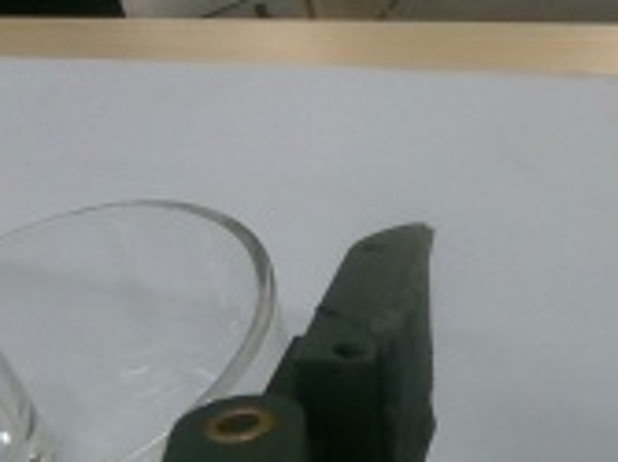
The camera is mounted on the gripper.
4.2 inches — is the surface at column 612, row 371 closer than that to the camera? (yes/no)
No
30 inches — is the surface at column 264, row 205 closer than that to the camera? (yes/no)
Yes
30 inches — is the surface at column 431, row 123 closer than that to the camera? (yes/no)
Yes
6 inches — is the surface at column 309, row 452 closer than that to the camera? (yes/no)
Yes
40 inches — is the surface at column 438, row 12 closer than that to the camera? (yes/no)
No
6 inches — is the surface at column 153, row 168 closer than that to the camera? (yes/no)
No
